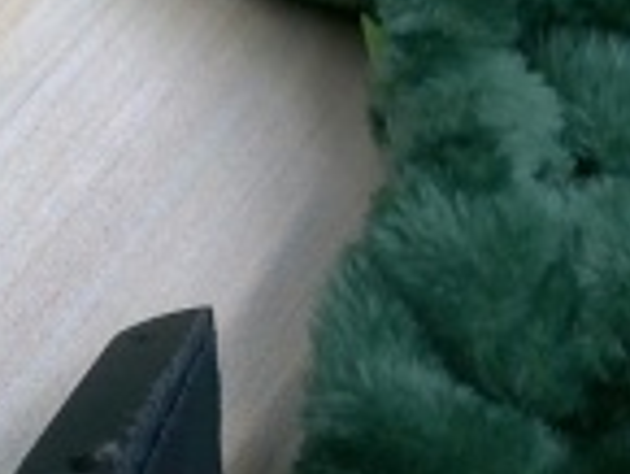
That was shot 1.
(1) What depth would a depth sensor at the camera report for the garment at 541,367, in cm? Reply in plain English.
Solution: About 9.2 centimetres from the camera.
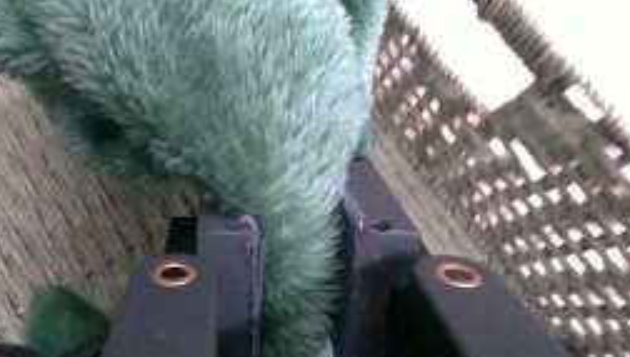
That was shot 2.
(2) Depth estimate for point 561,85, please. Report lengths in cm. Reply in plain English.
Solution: 18.2 centimetres or so.
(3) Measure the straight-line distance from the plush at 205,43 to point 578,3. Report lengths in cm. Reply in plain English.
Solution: Around 32.4 centimetres, point to point.
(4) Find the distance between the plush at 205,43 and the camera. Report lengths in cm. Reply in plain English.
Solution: Approximately 7.8 centimetres.
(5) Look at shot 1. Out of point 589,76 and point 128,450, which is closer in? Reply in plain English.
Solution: Closer: point 128,450
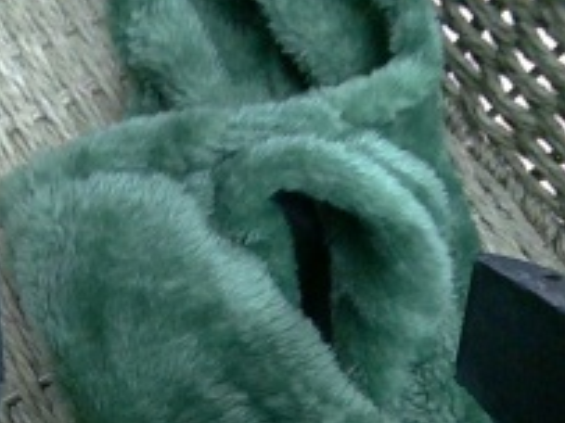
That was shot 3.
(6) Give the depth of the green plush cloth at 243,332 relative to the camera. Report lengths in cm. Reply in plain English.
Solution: Somewhere near 12.4 centimetres.
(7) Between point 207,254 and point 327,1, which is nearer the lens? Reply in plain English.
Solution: Closer: point 207,254
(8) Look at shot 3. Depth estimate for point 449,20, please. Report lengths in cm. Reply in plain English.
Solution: 20.2 centimetres, roughly.
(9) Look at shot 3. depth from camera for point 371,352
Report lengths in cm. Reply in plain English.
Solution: Around 14.7 centimetres.
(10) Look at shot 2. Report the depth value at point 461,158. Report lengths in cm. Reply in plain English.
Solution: I'd estimate 24.6 centimetres.
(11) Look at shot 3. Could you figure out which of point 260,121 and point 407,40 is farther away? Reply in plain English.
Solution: Point 407,40 lies farther out.
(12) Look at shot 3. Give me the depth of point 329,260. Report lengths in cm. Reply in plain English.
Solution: Somewhere near 14.7 centimetres.
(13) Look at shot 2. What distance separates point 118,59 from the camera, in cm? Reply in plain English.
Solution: Point 118,59 sits about 7.7 centimetres away.
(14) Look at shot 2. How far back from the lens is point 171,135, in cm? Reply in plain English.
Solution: I'd say 8.0 centimetres.
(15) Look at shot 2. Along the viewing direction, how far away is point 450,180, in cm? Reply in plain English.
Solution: Approximately 26.4 centimetres.
